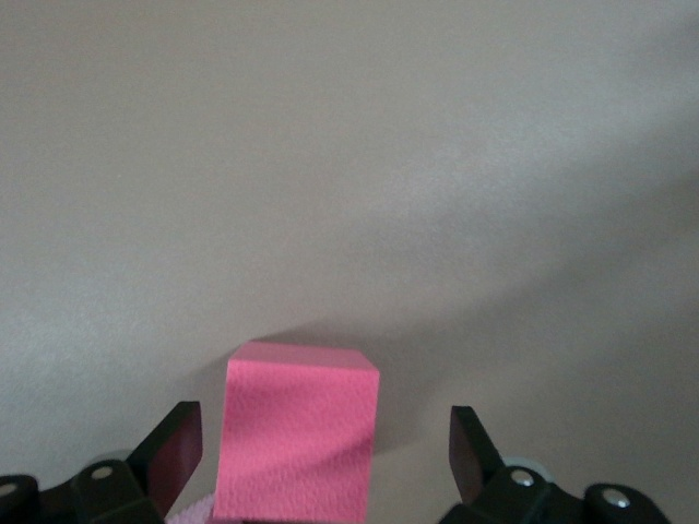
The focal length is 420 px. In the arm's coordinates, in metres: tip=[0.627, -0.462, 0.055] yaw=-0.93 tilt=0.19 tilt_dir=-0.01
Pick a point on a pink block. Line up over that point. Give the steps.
Pink block: pixel (299, 409)
Spot straight below the gripper: (326, 426)
Offset right in the image ≈ -0.010 m
Offset up in the image ≈ 0.008 m
Image right, in the arm's axes = (cos(yaw), sin(yaw)) = (cos(-0.93), sin(-0.93)) = (0.598, -0.802)
Image up, in the arm's axes = (-sin(yaw), cos(yaw)) = (0.802, 0.598)
Move = offset right · image right + offset up · image up = -0.010 · (0.598, -0.802) + 0.008 · (0.802, 0.598) = (0.000, 0.013) m
New position = tip + move = (0.627, -0.462) + (0.000, 0.013) = (0.627, -0.449) m
Distance to move = √(0.000² + 0.013²) = 0.013 m
Lined up to begin with (within 0.02 m)? 0.013 < 0.02, so yes
